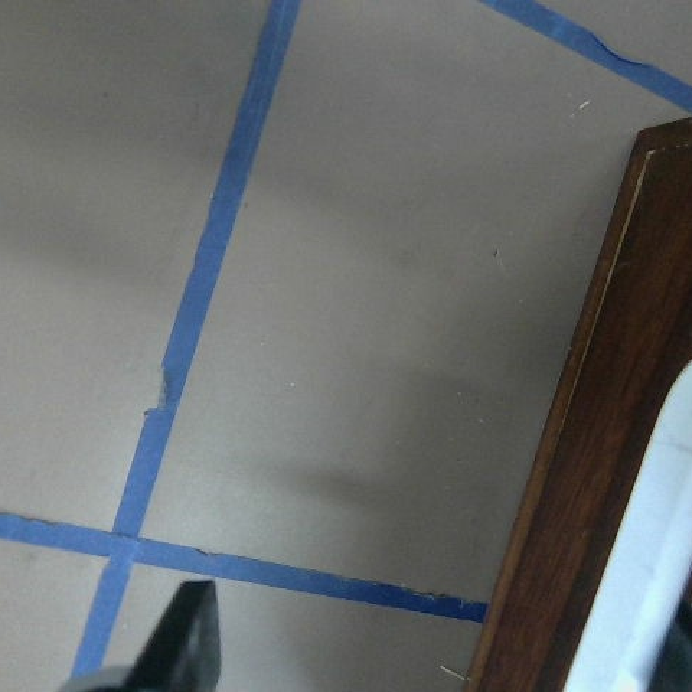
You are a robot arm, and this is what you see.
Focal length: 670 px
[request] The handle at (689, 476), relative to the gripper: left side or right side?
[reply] right
